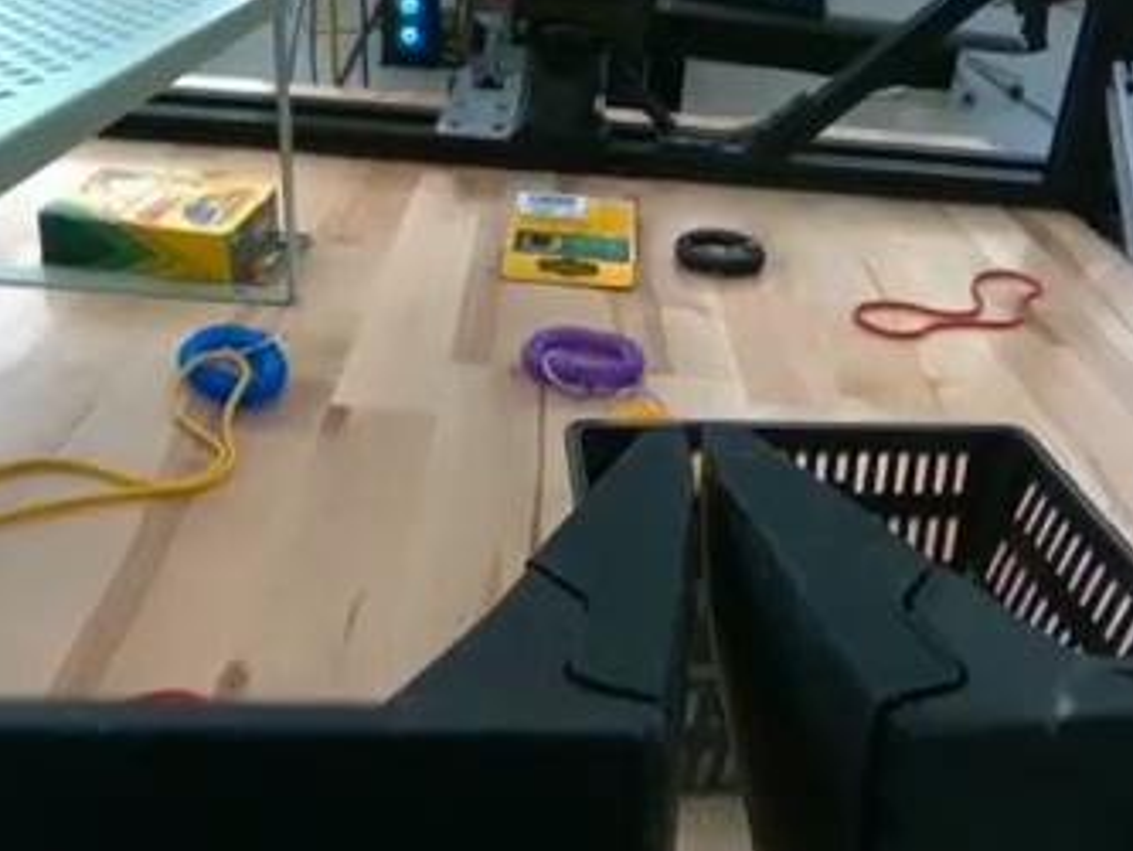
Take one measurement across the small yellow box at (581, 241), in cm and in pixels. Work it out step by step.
Real size: about 7.2 cm
Edge pixels: (507, 234), (633, 246)
Size in the image = sqrt((633 - 507)^2 + (246 - 234)^2) = 127 px
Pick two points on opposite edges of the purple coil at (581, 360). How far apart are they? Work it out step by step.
Real size: about 5.5 cm
Edge pixels: (522, 360), (644, 360)
Size in the image = 644 - 522 = 122 px
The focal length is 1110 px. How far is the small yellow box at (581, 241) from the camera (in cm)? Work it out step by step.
Distance from the camera = focal length * real size / size in the image = 1110 * 7.2 / 127 = 62.9 cm
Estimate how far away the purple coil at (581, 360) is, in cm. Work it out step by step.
Distance from the camera = focal length * real size / size in the image = 1110 * 5.5 / 122 = 50.0 cm
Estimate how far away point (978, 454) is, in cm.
37.0
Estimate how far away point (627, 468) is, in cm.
9.4
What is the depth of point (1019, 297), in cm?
62.8
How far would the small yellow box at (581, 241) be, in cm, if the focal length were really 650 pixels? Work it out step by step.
Distance from the camera = focal length * real size / size in the image = 650 * 7.2 / 127 = 36.9 cm
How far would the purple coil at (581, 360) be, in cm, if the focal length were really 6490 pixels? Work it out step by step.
Distance from the camera = focal length * real size / size in the image = 6490 * 5.5 / 122 = 292.6 cm
